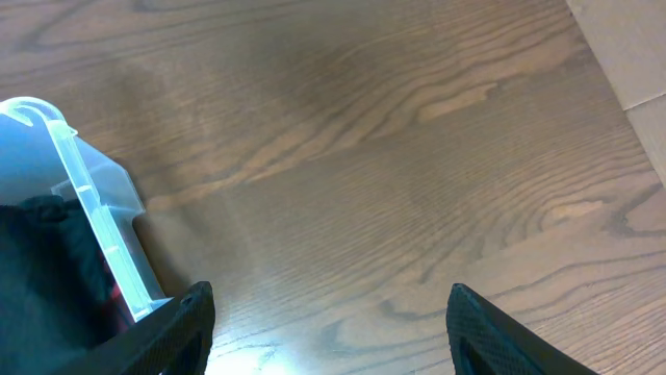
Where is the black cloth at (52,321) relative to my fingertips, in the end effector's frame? Left by 21.5 centimeters, down by 13.1 centimeters and forward by 11.8 centimeters
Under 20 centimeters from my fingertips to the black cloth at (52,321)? No
